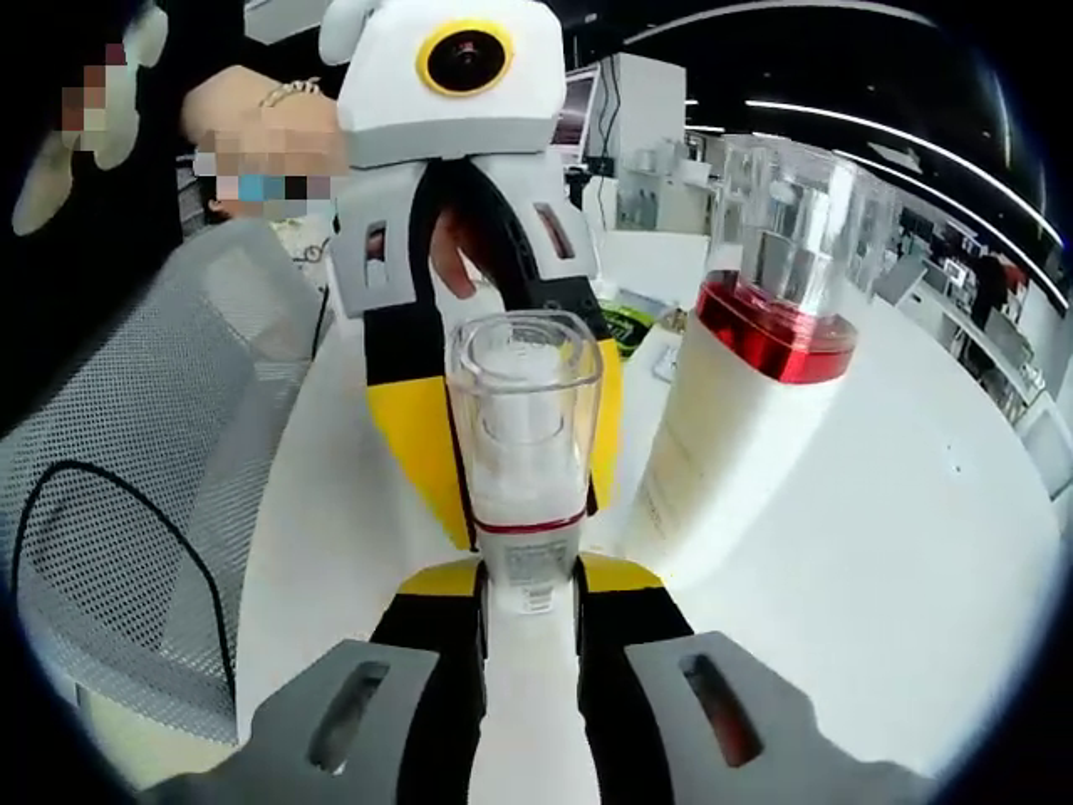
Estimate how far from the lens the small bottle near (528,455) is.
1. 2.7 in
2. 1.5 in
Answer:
1
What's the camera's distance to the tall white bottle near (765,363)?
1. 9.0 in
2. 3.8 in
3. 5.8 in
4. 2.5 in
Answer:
4
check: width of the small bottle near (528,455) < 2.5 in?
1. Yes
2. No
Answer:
1
